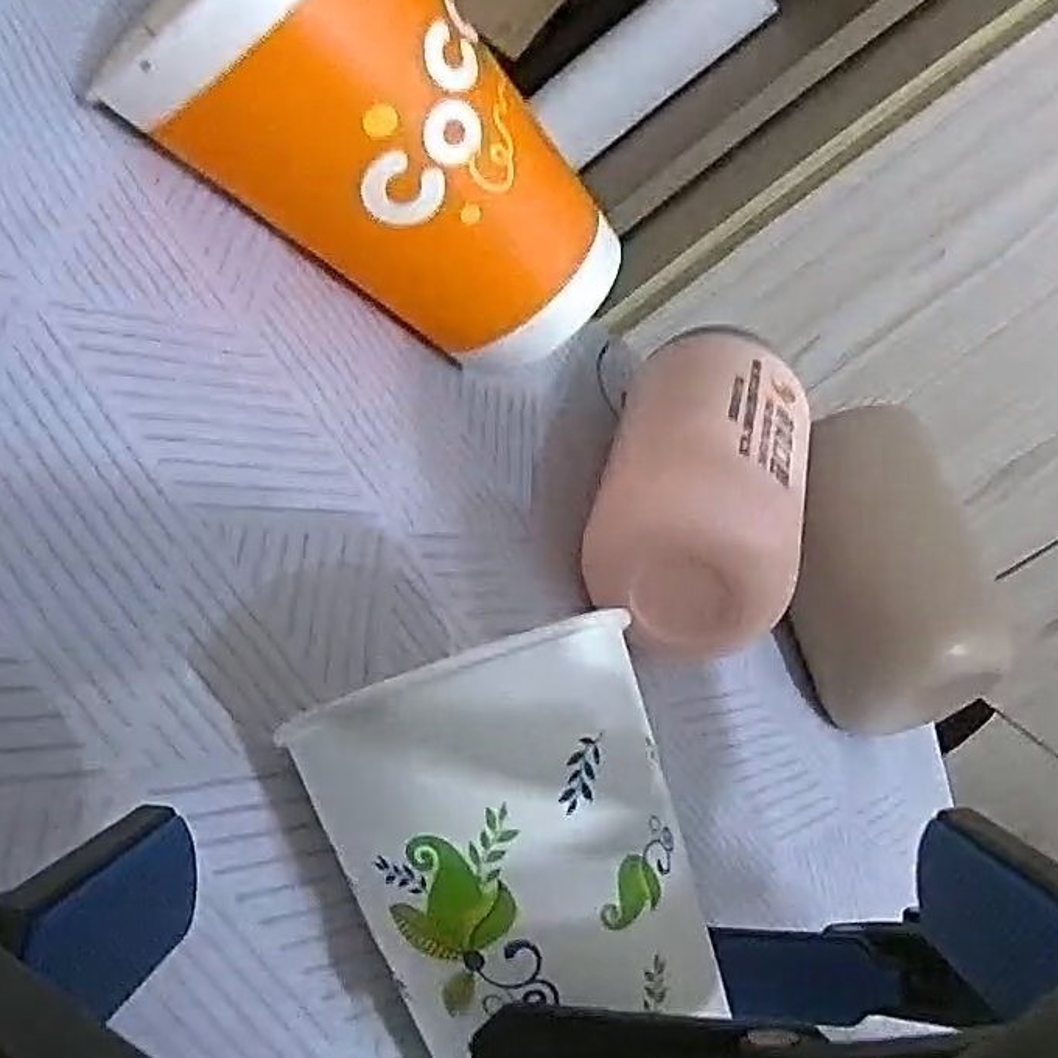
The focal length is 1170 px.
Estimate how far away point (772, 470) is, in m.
0.32
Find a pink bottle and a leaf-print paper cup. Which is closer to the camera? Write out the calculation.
Pink bottle: at (693, 532), depth ~ 29.7 cm
Leaf-print paper cup: at (486, 792), depth ~ 17.3 cm
Compare the depths: 17.3 < 29.7
Closer: leaf-print paper cup
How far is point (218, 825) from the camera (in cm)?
19.4
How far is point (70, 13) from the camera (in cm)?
27.5
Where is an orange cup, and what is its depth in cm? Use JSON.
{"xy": [304, 69], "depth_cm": 24.3}
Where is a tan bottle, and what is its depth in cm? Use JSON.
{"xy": [901, 623], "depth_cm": 37.7}
